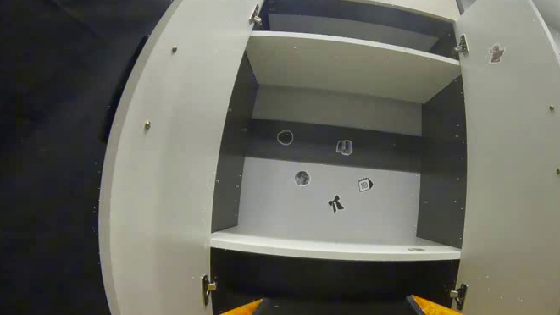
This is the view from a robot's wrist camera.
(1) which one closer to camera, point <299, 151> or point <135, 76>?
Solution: Point <135, 76>
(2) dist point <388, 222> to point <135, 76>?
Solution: Approx. 0.670 m
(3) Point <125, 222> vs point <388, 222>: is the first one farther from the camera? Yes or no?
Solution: No
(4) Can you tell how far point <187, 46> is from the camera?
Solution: Approx. 0.263 m
